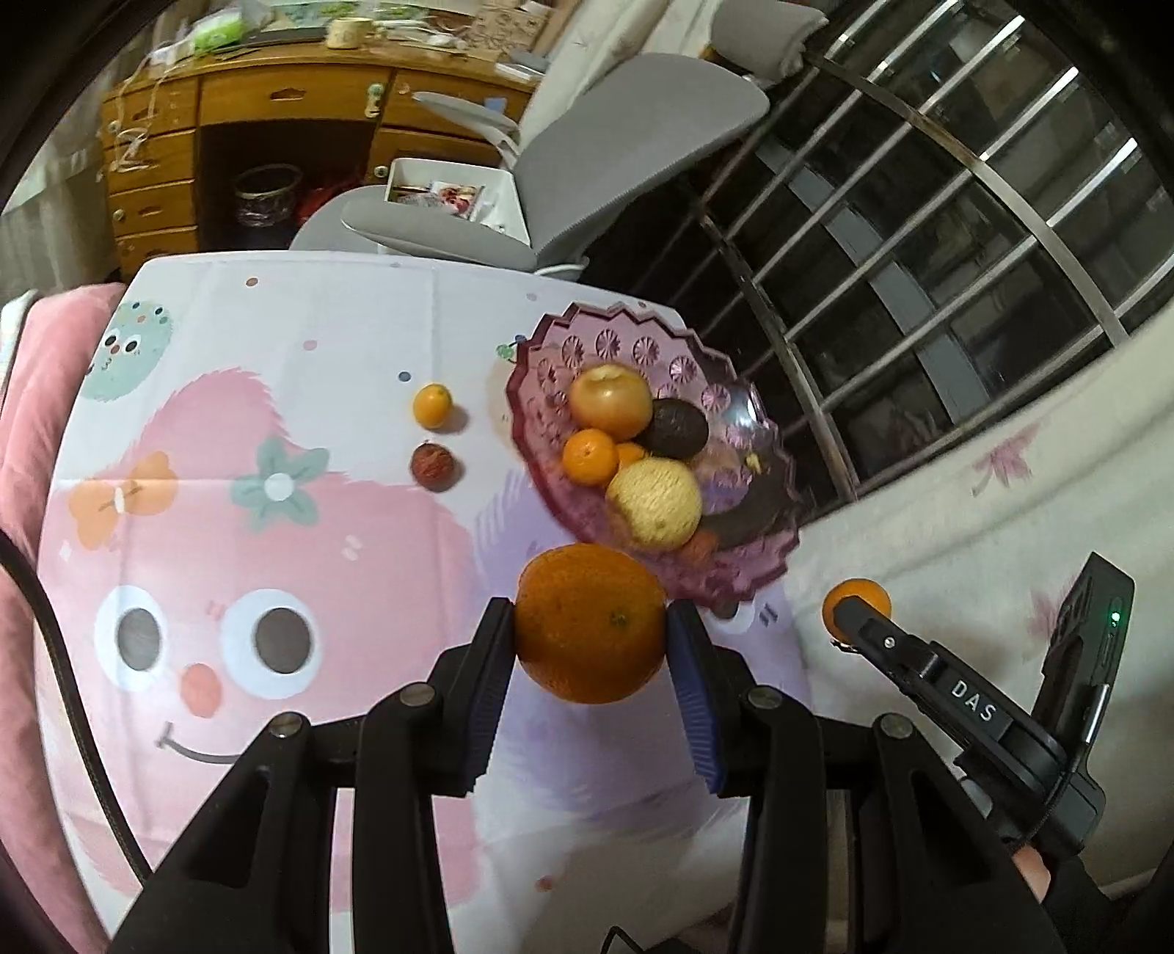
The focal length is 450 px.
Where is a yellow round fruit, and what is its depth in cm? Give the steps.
Location: (653, 502)
Edges: (635, 460), (683, 545)
Apparent span = sqrt((683 - 635)^2 + (545 - 460)^2) = 98 px
Physical span ≈ 6.5 cm
Distance = focal length * physical span / apparent span = 450 * 6.5 / 98 = 29.8 cm
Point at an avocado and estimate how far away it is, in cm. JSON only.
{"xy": [679, 426], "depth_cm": 37.9}
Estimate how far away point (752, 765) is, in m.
0.062
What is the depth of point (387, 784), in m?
0.052
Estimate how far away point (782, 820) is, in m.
0.047
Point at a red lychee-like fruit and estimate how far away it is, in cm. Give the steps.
Location: (431, 464)
Edges: (423, 487), (443, 447)
Apparent span = sqrt((443 - 423)^2 + (487 - 447)^2) = 45 px
Physical span ≈ 3.1 cm
Distance = focal length * physical span / apparent span = 450 * 3.1 / 45 = 31.0 cm
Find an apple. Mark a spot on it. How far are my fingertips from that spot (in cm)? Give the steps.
Where the fingertips would meet: pixel (584, 616), depth ≈ 13.1 cm
Apple: pixel (612, 401), depth ≈ 32.9 cm
Ahead = object depth - fingertip depth = 32.9 - 13.1 = 19.8 cm
Right of the fingertips ≈ 2.0 cm
Down from the fingertips ≈ -10.7 cm
Distance = sqrt(ahead^2 + right^2 + down^2) = sqrt(19.8^2 + 2.0^2 + (-10.7)^2) = 22.6 cm
